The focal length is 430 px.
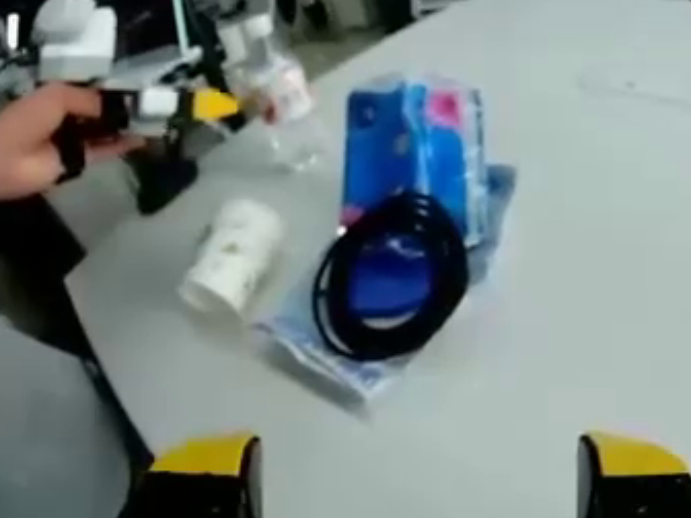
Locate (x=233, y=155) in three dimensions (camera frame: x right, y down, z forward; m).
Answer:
(-0.160, -0.143, 0.588)

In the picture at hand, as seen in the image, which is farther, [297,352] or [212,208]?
[212,208]

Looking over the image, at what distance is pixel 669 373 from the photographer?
187 millimetres

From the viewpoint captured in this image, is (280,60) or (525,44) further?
(525,44)

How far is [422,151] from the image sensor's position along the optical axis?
0.301 meters

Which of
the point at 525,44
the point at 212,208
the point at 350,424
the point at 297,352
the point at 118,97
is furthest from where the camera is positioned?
the point at 525,44

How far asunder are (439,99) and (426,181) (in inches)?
2.60

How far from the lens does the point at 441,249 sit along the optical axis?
0.271 metres

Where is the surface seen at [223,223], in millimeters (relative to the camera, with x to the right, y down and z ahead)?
(-97, -28, 335)

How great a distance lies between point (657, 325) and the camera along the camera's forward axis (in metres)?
0.210

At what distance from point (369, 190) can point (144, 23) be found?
55.9cm

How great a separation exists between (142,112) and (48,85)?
8.6 cm

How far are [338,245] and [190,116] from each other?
0.565 ft

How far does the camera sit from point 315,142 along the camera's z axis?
471 mm

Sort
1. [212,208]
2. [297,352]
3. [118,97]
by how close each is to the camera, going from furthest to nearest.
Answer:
1. [212,208]
2. [118,97]
3. [297,352]

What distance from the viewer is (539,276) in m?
0.272

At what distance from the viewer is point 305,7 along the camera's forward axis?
4.115 metres

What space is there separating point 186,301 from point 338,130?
0.298 m

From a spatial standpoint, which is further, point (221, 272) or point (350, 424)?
point (221, 272)

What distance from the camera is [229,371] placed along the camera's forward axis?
30.4cm

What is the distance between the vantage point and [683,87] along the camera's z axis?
377 millimetres

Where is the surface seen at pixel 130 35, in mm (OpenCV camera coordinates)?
(-419, -406, 671)

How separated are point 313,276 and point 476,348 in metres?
0.136
